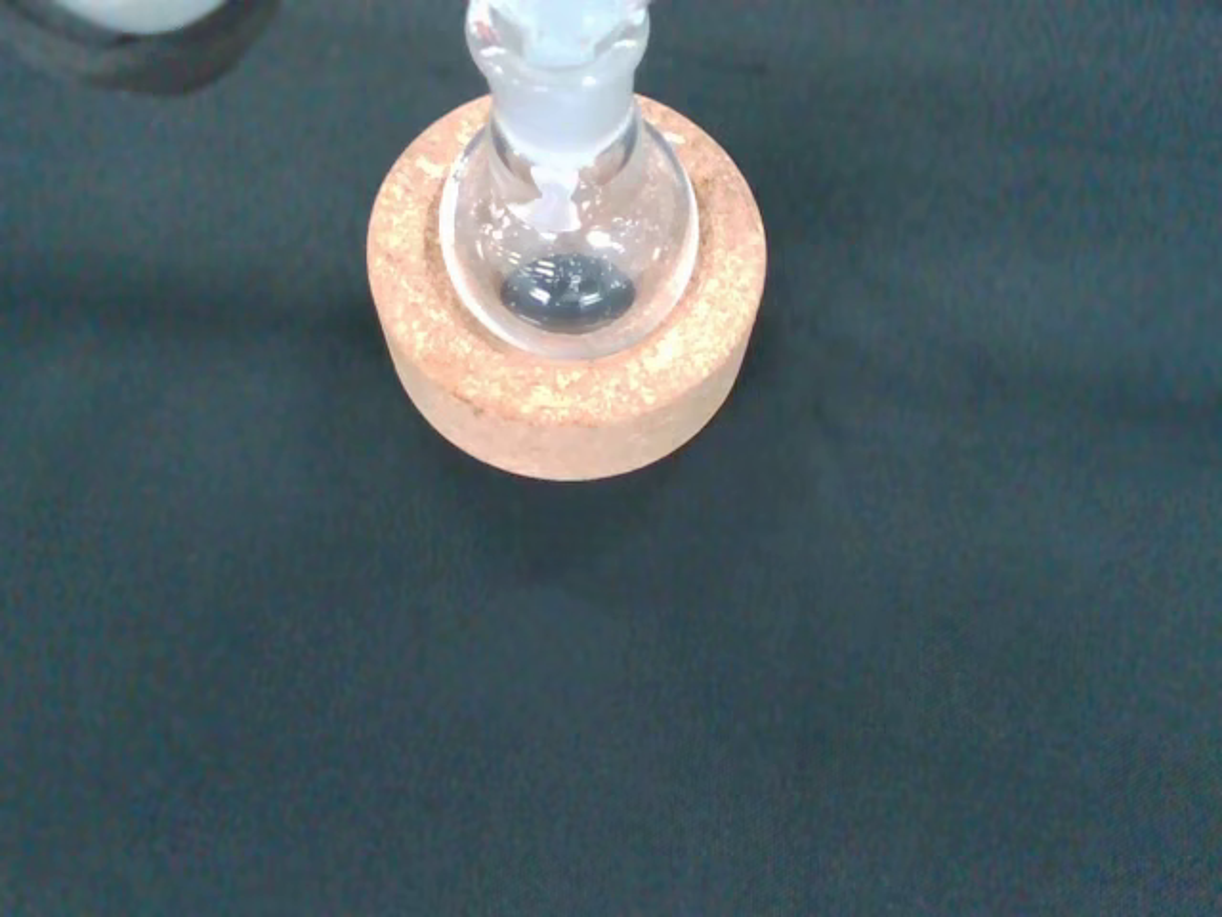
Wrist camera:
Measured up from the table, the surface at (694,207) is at 34 millimetres.
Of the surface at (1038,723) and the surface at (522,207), the surface at (1038,723) is lower.
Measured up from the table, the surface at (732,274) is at 29 millimetres.
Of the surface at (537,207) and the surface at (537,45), the surface at (537,45) is higher.
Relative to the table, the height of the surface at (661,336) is 28 millimetres.
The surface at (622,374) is 28 millimetres above the table.
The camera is 225 millimetres above the table.
